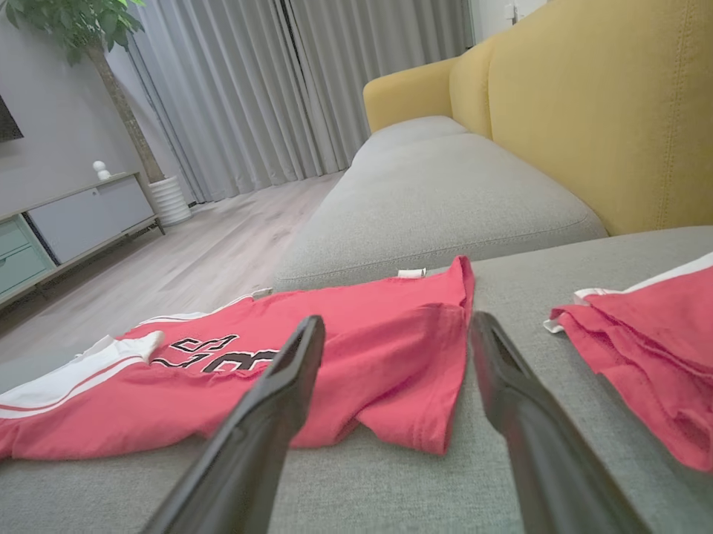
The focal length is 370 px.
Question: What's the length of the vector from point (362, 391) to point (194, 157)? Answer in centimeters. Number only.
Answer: 417.5

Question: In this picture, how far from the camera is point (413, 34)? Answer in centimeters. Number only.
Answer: 319.4

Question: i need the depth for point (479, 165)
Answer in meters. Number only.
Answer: 0.845

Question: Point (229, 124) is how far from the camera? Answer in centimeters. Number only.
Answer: 372.3

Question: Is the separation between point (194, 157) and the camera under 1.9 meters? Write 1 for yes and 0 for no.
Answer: 0

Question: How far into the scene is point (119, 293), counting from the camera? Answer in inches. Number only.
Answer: 76.3

